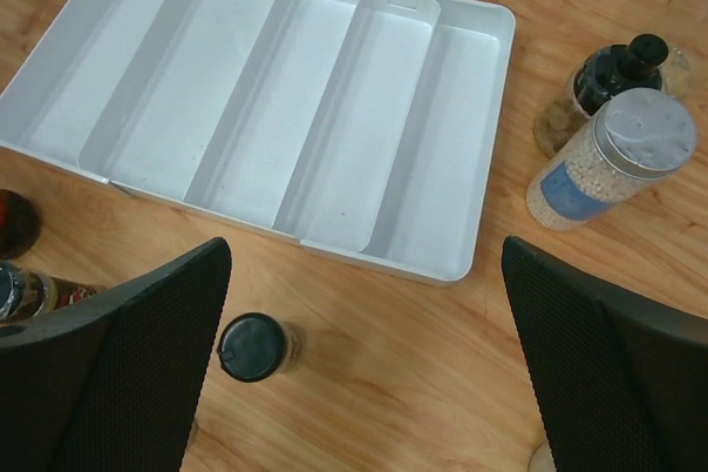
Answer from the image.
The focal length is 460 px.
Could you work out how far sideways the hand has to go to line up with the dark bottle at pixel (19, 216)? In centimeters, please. left: 30.1 centimeters
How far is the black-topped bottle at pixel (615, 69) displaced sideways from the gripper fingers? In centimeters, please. right: 17.8 centimeters
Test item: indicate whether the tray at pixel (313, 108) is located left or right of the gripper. left
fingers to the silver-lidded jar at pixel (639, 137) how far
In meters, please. 0.210 meters
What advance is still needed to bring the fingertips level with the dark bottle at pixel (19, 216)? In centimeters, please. 15.1 centimeters
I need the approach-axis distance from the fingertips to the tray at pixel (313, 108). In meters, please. 0.263 meters
